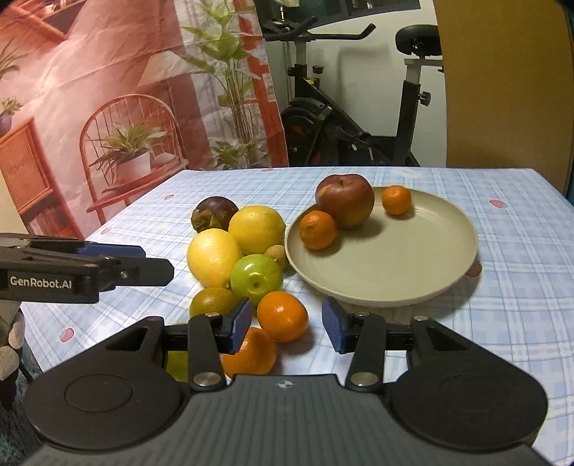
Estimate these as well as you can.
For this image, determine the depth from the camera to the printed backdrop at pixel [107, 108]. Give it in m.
0.72
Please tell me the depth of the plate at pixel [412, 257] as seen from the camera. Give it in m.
0.24
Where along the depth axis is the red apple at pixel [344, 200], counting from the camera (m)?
0.27
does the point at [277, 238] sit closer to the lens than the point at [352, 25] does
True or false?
True.
